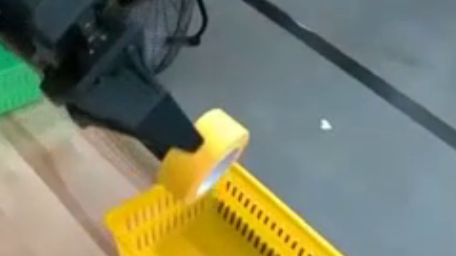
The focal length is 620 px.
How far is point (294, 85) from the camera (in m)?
2.001
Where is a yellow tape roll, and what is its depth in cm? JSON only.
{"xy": [193, 169], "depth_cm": 39.0}
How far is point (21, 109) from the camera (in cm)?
57.2
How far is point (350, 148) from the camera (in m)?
1.828
